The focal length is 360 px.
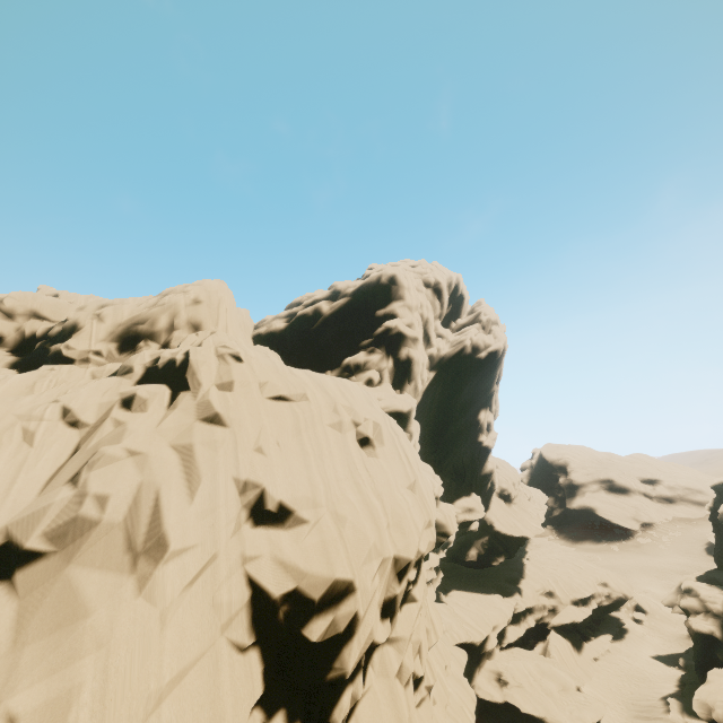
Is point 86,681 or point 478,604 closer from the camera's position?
point 86,681

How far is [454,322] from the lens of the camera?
4503 centimetres

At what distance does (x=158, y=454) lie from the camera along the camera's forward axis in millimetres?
10961

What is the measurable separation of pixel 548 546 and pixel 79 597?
74701mm

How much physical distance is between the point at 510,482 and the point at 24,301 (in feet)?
193

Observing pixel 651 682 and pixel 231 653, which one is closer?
pixel 231 653

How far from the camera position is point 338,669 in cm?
1018

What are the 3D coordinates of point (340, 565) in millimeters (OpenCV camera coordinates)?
(-643, 6275, 11125)

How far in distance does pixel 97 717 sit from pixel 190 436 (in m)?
6.57

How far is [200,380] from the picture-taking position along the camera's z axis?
14.4 m

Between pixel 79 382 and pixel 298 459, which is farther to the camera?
pixel 79 382

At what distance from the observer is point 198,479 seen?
32.9ft

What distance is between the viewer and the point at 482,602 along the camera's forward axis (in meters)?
39.7

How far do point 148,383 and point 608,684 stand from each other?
170 feet

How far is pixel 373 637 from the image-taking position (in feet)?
36.9

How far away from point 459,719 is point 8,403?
2677 centimetres

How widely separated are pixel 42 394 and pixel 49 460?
20.0ft

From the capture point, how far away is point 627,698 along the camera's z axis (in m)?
35.1

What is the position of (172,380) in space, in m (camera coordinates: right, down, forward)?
(-8.06, 0.79, 15.39)

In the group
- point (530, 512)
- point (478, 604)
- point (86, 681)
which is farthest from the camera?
point (530, 512)

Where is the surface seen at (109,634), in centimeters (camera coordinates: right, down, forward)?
(-503, 544, 720)

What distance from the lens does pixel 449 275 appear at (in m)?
43.2

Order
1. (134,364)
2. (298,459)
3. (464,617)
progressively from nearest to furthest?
(298,459) → (134,364) → (464,617)
